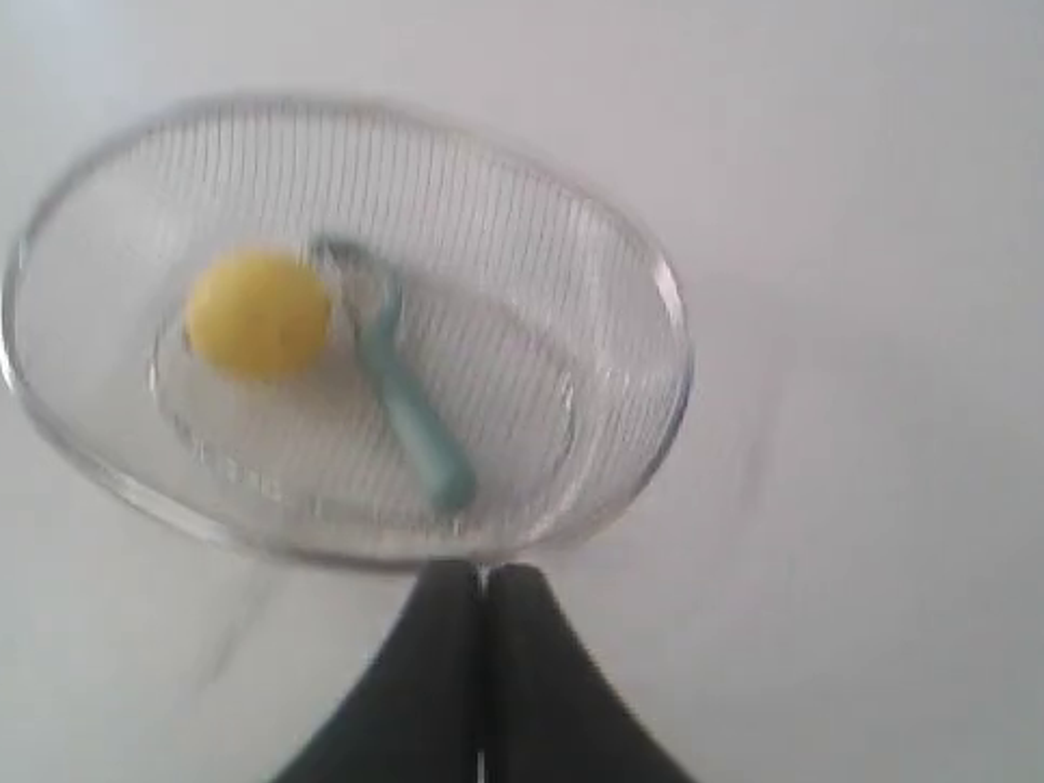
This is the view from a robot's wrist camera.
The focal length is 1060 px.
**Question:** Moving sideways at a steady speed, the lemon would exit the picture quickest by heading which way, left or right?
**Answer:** Left.

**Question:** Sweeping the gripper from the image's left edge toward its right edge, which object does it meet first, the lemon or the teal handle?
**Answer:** The lemon.

